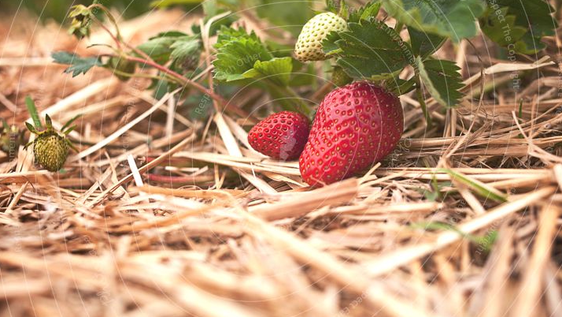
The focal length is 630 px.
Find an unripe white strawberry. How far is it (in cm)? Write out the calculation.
Location: (317, 35)
Opposite edges: (297, 58), (335, 14)
Apparent size = √((335 - 297)² + (58 - 14)²) = 58 px
Real size ≈ 2.2 cm
Distance from the camera = focal length · real size / apparent size = 630 · 2.2 / 58 = 23.9 cm
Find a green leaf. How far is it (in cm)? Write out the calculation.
Location: (371, 50)
Opposite edges: (326, 45), (412, 57)
Apparent size = √((412 - 326)² + (57 - 45)²) = 87 px
Real size ≈ 3.3 cm
Distance from the camera = focal length · real size / apparent size = 630 · 3.3 / 87 = 23.9 cm
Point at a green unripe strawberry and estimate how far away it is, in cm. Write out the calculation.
Location: (51, 145)
Opposite edges: (49, 117), (49, 170)
Apparent size = 170 - 117 = 53 px
Real size ≈ 2.2 cm
Distance from the camera = focal length · real size / apparent size = 630 · 2.2 / 53 = 26.2 cm
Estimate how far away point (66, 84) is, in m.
0.355
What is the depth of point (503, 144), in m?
0.250
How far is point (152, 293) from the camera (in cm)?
19.5
